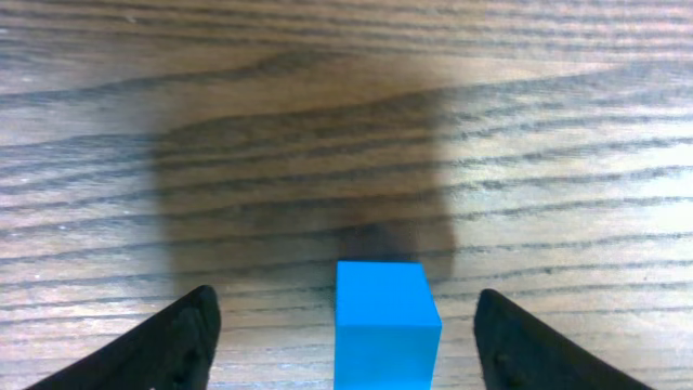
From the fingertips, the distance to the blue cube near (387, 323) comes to 1.8 centimetres.
